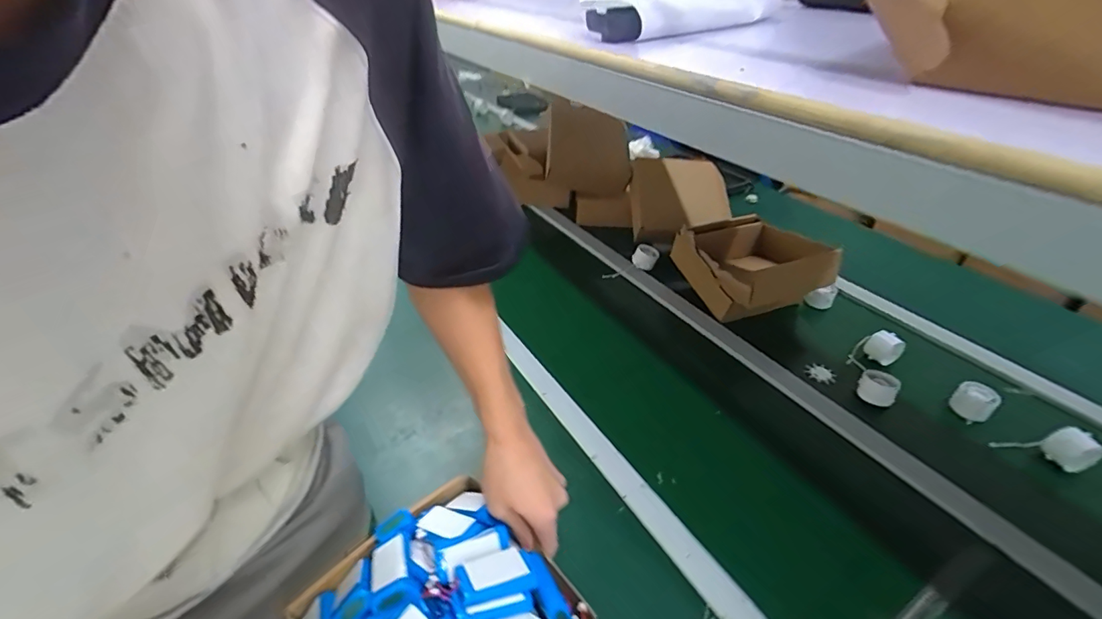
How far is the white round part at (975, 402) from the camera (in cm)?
74.7
